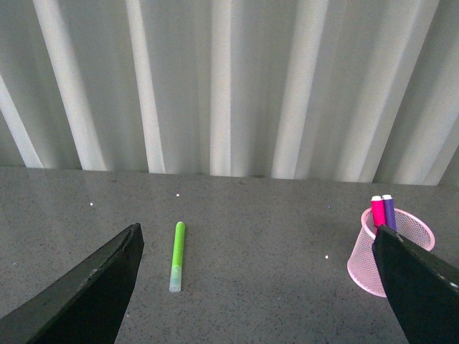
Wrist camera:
<question>Need to know: does aligning with the pink pen at x=376, y=201 require a leftward move of the jaws? Answer in JSON.</question>
<answer>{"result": false}</answer>
<question>How far forward is the pink pen at x=376, y=201, measured from the fingertips along where the gripper points (m)? Roughly is fine. Answer in JSON.</question>
<answer>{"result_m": 0.23}</answer>
